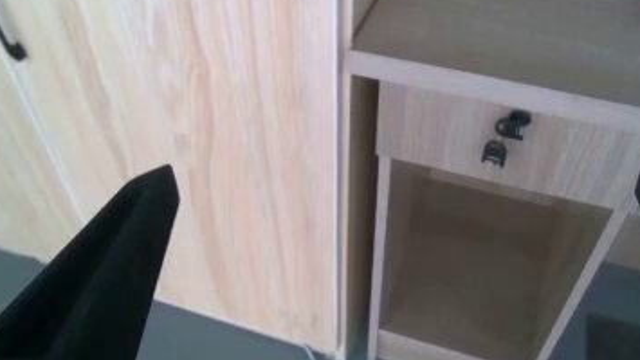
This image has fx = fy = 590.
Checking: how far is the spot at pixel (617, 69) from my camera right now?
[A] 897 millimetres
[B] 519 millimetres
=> [B]
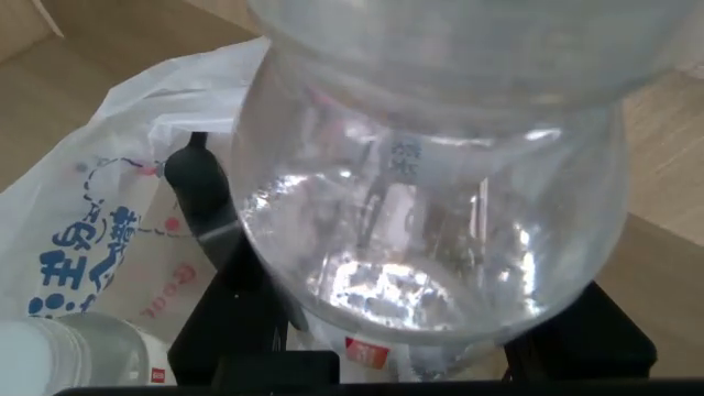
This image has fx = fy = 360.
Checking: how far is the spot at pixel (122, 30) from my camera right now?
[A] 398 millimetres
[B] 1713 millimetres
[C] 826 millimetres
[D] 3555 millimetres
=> [A]
